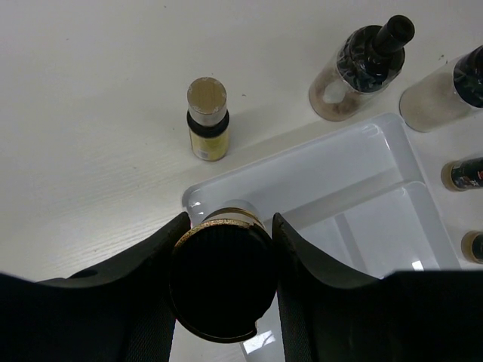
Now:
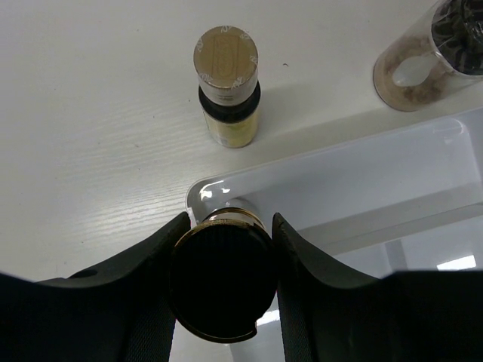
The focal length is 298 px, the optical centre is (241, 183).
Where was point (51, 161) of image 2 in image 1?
[64, 187]
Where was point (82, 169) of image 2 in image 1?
[91, 191]
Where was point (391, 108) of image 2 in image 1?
[326, 120]
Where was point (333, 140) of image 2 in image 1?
[286, 148]
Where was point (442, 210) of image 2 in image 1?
[374, 190]
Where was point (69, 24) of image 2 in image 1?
[71, 78]
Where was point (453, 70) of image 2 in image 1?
[355, 90]
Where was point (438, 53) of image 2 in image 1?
[344, 80]
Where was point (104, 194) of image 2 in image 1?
[111, 209]
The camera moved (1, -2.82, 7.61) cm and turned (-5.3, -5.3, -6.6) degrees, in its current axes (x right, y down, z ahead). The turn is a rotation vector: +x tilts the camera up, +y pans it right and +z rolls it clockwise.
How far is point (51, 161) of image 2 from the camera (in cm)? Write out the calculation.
Match in image 1: (64, 187)
Lens distortion: small
Without the rotation = (64, 187) rotated by (5.3, 5.3, 6.6) degrees = (101, 142)
Disparity in x = 101 − 51 = 50 px
Pixels from centre = 101 − 241 = -140 px
Depth = (focal length × move right − pixels from centre × move ahead) / disparity = (298 × 1 − (-140) × 7.61) / 50 = (298 − (-1065.4)) / 50 = 1363.4 / 50 = 27.3 cm
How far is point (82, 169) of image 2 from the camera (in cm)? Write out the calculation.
Match in image 1: (91, 191)
Lens distortion: small
Without the rotation = (91, 191) rotated by (5.3, 5.3, 6.6) degrees = (125, 149)
Disparity in x = 125 − 82 = 43 px
Pixels from centre = 125 − 241 = -116 px
Depth = (focal length × move right − pixels from centre × move ahead) / disparity = (298 × 1 − (-116) × 7.61) / 43 = (298 − (-882.76)) / 43 = 1180.76 / 43 = 27.5 cm
